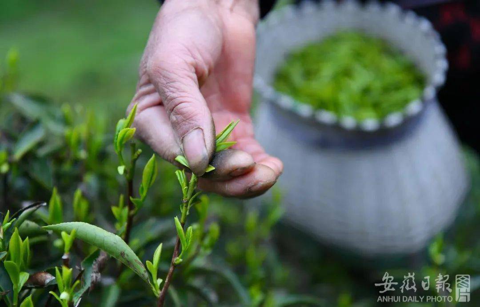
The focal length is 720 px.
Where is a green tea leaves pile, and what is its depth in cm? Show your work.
Position in the image: (350, 76)
Edge pixels: (277, 72), (424, 82)
Apparent size = sqrt((424 - 277)**2 + (82 - 72)**2) = 147 px
Real size ~ 14.5 cm
Distance from the camera = focal length * real size / apparent size = 720 * 14.5 / 147 = 71.0 cm
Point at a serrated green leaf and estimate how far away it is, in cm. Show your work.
Position in the image: (105, 244)
Edge pixels: (44, 226), (147, 274)
Apparent size = sqrt((147 - 44)**2 + (274 - 226)**2) = 114 px
Real size ~ 5.8 cm
Distance from the camera = focal length * real size / apparent size = 720 * 5.8 / 114 = 36.6 cm
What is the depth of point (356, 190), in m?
0.645
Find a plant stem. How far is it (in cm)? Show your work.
Position in the image: (130, 193)
Edge pixels: (127, 244), (133, 143)
Apparent size = sqrt((133 - 127)**2 + (244 - 143)**2) = 101 px
Real size ~ 5.7 cm
Distance from the camera = focal length * real size / apparent size = 720 * 5.7 / 101 = 40.6 cm
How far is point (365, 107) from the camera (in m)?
0.665
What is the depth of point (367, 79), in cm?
69.7
